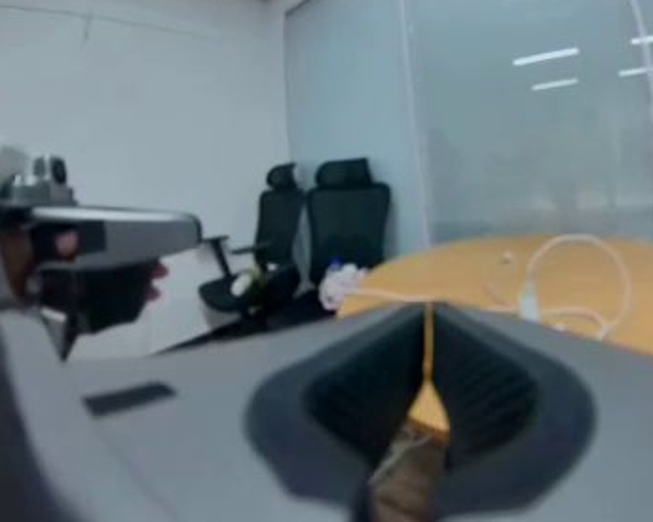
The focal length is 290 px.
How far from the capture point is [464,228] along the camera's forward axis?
123.3 cm

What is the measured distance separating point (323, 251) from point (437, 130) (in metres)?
0.889

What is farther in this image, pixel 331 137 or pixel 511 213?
pixel 331 137

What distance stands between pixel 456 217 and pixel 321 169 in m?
0.790

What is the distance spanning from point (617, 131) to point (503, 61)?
56.2 centimetres

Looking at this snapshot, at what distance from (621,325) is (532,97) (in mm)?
940

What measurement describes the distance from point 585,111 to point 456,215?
741mm

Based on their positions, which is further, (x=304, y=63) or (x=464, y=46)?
(x=304, y=63)

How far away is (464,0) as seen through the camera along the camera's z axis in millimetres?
817

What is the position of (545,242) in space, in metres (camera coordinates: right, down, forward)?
(0.774, -0.021, 0.844)

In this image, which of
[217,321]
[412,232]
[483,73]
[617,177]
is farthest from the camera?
[217,321]

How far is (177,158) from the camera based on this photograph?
1788 millimetres

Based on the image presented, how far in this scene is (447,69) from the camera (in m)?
1.011

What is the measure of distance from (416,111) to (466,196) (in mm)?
495

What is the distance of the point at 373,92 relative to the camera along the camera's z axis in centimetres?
136.6

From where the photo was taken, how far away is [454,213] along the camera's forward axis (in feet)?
4.077

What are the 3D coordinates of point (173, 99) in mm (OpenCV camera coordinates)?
(-1058, -940, 1675)

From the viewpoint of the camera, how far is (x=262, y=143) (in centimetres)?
208.0

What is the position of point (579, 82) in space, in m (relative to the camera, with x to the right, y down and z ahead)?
(0.915, -0.617, 0.626)

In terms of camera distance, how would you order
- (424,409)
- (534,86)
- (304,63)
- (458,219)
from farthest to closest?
(304,63)
(458,219)
(534,86)
(424,409)

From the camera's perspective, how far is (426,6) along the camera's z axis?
0.960m

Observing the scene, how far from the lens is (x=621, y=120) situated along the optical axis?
1.863 ft

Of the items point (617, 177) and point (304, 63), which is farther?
point (304, 63)
